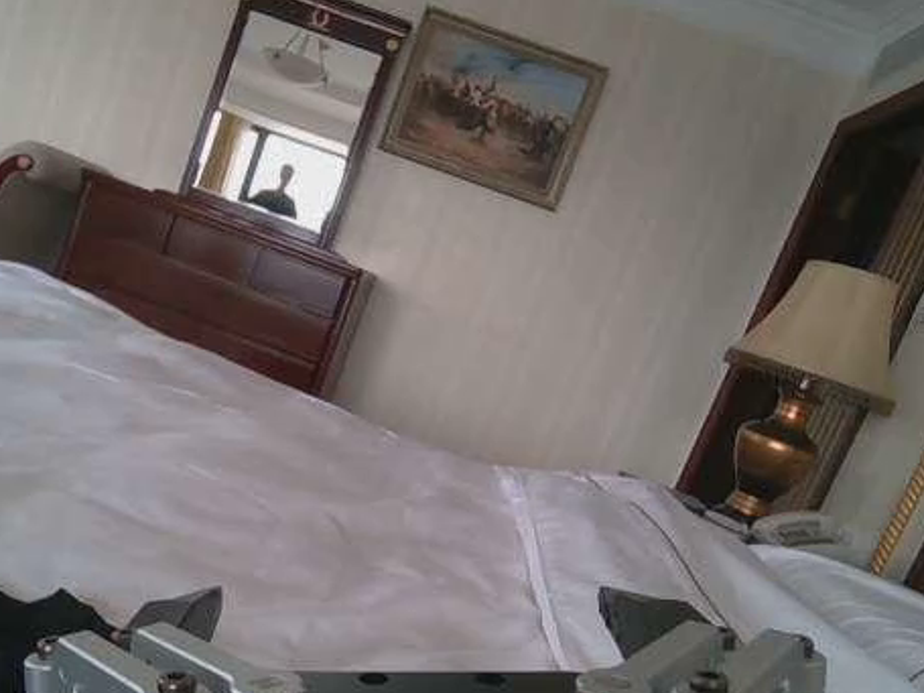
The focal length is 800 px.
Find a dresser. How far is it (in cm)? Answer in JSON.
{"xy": [258, 297], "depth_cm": 306.7}
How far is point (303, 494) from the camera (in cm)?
88.1
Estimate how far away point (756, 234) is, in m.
3.31
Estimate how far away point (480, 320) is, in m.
3.48
